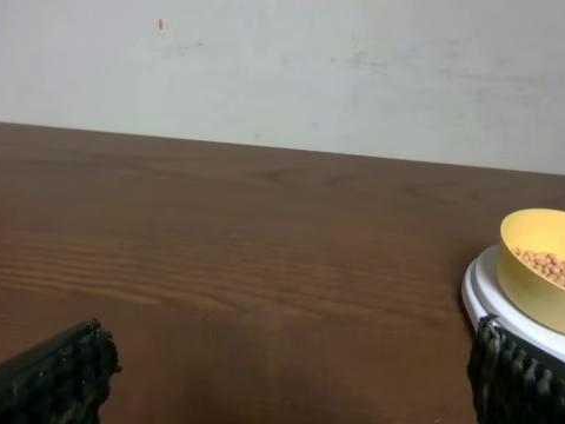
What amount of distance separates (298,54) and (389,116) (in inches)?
6.44

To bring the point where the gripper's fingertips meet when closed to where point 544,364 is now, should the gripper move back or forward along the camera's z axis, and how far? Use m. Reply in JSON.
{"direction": "back", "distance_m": 0.023}

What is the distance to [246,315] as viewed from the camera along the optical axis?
0.31 meters

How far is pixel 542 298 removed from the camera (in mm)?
259

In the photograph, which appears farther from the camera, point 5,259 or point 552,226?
point 5,259

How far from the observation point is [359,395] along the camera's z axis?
25.8cm

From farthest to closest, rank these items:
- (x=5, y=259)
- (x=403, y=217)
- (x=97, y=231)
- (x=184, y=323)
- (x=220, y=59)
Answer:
(x=220, y=59) → (x=403, y=217) → (x=97, y=231) → (x=5, y=259) → (x=184, y=323)

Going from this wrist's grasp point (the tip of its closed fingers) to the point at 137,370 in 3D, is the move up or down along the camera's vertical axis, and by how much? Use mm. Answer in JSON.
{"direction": "down", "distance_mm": 74}

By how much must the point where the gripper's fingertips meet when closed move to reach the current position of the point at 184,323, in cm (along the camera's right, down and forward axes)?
(-7.9, 5.3, 20.5)

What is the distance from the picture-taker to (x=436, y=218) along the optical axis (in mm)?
460

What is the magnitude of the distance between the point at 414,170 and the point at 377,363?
0.37 metres

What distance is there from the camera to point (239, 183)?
499 millimetres

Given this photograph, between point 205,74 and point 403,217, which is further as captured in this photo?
point 205,74

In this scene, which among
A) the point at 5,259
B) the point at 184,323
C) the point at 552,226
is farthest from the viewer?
the point at 5,259

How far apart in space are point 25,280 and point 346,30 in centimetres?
47.3

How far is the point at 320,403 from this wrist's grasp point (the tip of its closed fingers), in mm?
183

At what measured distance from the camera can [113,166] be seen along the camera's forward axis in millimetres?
511

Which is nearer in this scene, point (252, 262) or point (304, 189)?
point (252, 262)

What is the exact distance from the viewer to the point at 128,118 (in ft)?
1.98

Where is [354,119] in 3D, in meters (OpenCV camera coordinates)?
(0.111, -0.142, 0.583)

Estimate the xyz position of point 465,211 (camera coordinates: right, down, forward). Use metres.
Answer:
(0.235, -0.001, 0.480)

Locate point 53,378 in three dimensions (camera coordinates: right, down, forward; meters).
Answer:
(-0.046, 0.033, 0.078)

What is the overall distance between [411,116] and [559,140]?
243mm

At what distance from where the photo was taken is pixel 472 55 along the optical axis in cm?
52.6

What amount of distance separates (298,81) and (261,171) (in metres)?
0.15

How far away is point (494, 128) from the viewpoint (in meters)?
0.58

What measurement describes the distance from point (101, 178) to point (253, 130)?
23.2 cm
